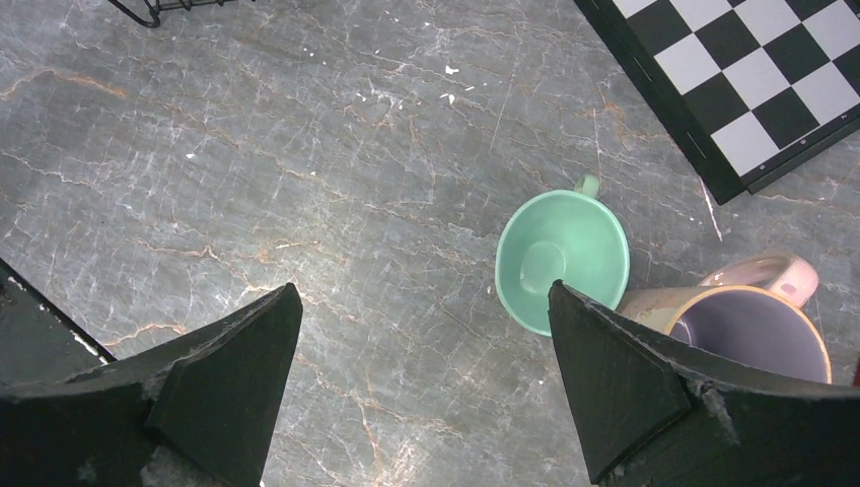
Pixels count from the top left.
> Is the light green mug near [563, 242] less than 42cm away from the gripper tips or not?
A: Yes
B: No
A
